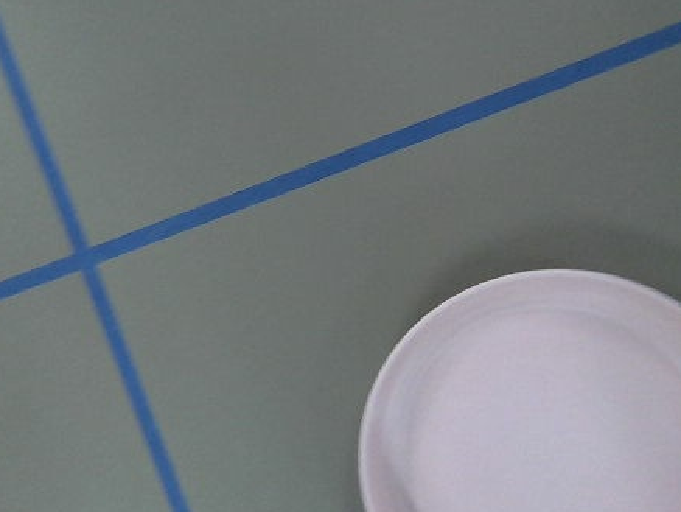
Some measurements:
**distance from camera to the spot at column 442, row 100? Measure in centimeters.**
About 38.2 centimeters.

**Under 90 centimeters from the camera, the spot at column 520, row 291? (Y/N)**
Y.

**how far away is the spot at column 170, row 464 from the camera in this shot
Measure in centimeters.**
Estimated at 41.5 centimeters.

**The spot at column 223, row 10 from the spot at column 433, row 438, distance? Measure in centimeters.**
About 25.9 centimeters.

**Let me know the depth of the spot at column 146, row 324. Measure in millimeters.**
Somewhere near 412 millimeters.

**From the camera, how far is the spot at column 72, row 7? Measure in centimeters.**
40.6 centimeters from the camera.

